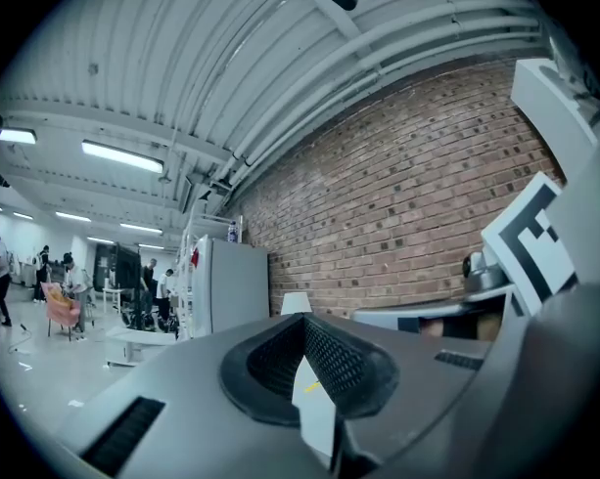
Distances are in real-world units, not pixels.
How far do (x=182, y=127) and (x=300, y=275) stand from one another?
213.9 centimetres

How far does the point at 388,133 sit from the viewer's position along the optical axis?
29.36 inches

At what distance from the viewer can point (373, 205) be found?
784 millimetres

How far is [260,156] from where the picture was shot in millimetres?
1460

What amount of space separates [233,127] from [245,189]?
0.869m

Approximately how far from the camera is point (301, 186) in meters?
1.221

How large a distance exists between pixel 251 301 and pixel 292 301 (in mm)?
413

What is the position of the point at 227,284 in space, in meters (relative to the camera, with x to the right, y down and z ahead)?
(-0.523, 0.329, 0.983)

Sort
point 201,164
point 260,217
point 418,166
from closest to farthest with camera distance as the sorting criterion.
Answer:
point 418,166 → point 260,217 → point 201,164

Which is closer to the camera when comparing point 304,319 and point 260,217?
point 304,319

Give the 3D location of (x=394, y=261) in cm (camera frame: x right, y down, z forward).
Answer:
(47.8, 11.1, 66.8)

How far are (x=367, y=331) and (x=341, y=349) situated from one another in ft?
0.056

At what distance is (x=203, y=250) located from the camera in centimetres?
95.1

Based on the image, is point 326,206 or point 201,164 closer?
point 326,206

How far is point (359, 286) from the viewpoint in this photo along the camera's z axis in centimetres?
77.5

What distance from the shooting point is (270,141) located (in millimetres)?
1281

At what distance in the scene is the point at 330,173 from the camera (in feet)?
3.376

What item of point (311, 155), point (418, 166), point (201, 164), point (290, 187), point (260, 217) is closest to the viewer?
point (418, 166)

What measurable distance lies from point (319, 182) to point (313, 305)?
0.908 meters

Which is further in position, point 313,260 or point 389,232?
point 313,260

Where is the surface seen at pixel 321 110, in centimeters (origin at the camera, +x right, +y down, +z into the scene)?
(17.8, -107.2, 99.7)

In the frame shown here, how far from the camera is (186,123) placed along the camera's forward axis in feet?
3.959

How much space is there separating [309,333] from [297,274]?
1040 mm
